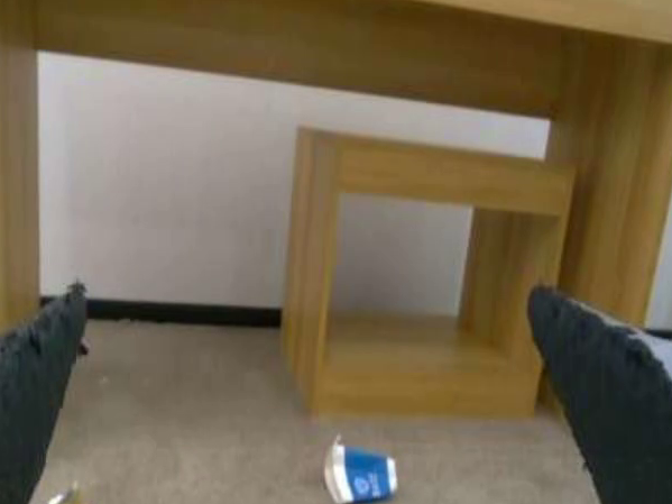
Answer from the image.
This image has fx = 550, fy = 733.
| camera-to-blue-white cup at [360, 473] distance (metres) | 0.96 |
| camera-to-point [522, 368] distance (metres) | 1.40 |
| camera-to-point [163, 58] distance (metres) | 1.21 |
